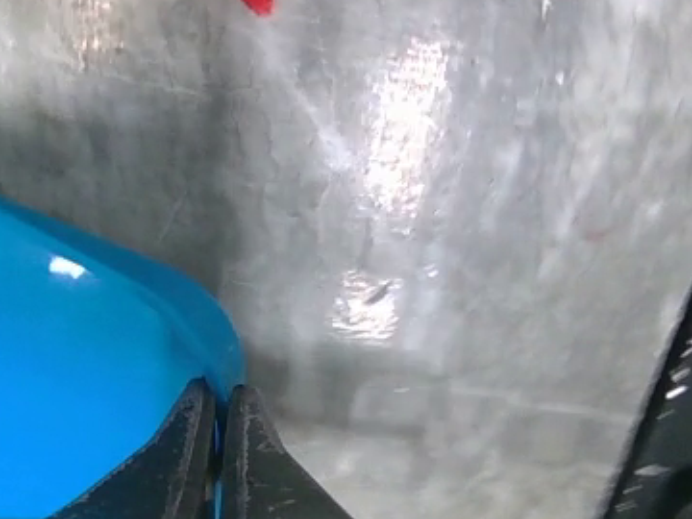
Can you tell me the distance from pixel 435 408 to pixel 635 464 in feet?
0.198

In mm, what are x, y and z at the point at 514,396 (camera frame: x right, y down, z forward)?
(44, 36, 201)

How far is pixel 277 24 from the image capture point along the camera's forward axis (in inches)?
6.28

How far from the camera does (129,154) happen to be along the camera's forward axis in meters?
0.165

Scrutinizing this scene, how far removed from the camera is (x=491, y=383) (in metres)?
0.199

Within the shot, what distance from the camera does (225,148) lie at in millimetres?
167

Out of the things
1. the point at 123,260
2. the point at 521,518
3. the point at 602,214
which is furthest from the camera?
the point at 521,518

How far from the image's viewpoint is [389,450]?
203 millimetres

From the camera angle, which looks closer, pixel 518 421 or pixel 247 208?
pixel 247 208

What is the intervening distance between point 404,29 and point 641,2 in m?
0.050

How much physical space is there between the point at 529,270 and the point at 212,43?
0.091 metres

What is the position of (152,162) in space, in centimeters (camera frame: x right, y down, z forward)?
(-4.3, -2.2, 16.6)

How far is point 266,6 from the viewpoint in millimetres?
155

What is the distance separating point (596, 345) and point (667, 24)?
3.02 inches

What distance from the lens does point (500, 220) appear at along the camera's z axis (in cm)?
18.2

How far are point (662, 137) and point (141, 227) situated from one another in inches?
4.71

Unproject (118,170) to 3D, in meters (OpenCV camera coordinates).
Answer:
(-0.051, -0.020, 0.166)

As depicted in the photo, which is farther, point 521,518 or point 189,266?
point 521,518

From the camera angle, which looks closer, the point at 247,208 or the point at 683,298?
the point at 247,208

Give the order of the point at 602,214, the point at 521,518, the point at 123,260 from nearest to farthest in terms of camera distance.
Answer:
the point at 123,260
the point at 602,214
the point at 521,518

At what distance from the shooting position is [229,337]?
167 mm

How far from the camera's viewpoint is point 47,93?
0.519 ft
